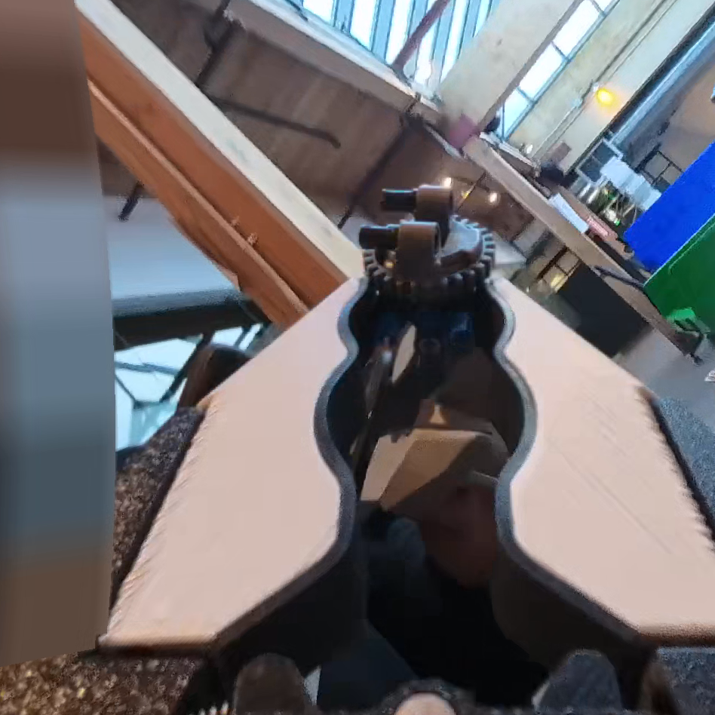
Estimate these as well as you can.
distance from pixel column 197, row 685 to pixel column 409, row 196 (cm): 10.1
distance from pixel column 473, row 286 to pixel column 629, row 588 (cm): 7.3
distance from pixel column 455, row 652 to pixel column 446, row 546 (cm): 9.9
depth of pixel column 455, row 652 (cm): 31.9
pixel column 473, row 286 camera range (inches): 4.9
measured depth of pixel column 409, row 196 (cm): 13.2
